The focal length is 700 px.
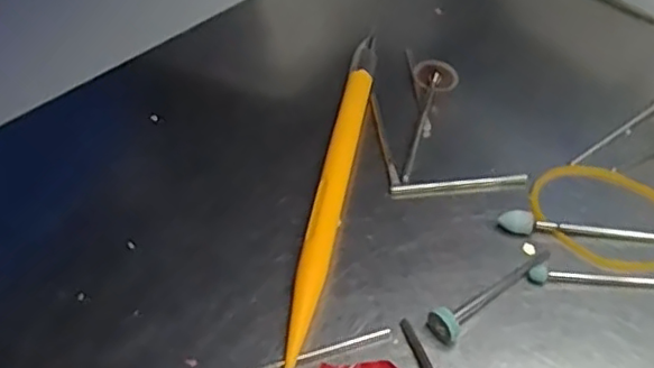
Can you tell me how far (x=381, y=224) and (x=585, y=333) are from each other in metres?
0.14

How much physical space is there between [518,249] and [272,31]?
168mm

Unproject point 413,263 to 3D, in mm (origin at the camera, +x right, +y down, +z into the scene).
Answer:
(26, 24, 211)

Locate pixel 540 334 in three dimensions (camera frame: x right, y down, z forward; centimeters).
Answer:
(9.5, 6.7, 31.0)

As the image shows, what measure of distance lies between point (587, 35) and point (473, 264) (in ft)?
0.50

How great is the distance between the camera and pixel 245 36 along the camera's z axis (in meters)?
0.32

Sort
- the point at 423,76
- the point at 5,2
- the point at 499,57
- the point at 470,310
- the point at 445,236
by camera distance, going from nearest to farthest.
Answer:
the point at 470,310, the point at 445,236, the point at 423,76, the point at 5,2, the point at 499,57

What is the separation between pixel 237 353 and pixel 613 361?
0.19 meters

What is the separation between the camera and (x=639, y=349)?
0.31 meters

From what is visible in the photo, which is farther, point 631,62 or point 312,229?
point 631,62

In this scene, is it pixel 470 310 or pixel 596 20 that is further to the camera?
pixel 596 20

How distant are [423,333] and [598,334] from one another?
0.15 metres

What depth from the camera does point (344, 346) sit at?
19.1 cm

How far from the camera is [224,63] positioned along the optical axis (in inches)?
12.40

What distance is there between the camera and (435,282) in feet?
0.68

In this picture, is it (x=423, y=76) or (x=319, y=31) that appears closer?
(x=423, y=76)

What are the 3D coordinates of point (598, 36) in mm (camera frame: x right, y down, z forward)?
(119, -64, 303)

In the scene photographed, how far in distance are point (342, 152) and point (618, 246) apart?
0.295 feet

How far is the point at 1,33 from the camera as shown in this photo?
1.091 feet

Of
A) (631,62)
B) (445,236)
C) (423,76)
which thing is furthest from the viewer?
(631,62)

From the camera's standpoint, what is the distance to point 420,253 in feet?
0.70

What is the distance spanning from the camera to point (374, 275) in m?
0.21

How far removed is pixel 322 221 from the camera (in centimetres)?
21.2
